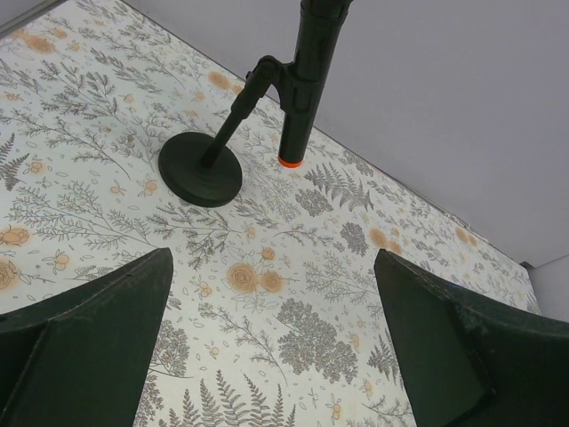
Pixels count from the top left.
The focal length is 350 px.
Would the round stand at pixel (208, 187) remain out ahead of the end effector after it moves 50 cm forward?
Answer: no
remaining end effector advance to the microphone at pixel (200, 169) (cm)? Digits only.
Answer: 25.4
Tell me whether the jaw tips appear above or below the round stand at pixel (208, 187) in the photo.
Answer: below
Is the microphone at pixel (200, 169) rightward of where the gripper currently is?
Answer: no
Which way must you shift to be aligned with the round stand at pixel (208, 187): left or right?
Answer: left
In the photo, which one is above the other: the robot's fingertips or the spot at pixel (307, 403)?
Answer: the robot's fingertips
